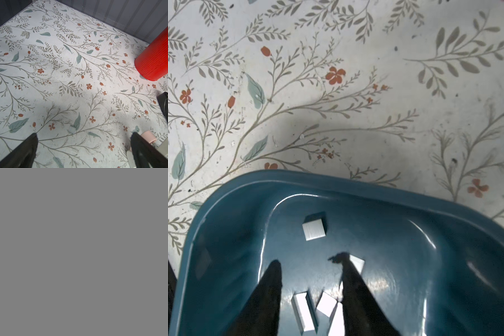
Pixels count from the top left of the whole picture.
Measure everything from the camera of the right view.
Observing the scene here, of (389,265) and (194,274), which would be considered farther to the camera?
(389,265)

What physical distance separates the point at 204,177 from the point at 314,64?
13.3cm

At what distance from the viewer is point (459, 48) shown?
145mm

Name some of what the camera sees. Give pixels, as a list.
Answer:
- teal tray (233, 209)

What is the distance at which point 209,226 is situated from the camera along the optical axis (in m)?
0.096

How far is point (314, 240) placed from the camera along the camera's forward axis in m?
0.150

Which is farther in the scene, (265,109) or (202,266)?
(265,109)

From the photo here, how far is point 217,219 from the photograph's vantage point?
0.100m

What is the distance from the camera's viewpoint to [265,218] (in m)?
0.150

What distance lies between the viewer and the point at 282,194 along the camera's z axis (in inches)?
5.89

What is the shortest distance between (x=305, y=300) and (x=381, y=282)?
0.061 meters

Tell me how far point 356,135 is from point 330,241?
0.081 metres

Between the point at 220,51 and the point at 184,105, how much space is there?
57 millimetres

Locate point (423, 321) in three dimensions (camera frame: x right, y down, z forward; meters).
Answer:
(0.061, 0.102, 0.147)

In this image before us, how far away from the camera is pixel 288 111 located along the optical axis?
0.499ft

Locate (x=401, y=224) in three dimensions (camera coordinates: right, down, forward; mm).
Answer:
(46, 39, 146)

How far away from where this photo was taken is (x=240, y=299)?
13.8 cm
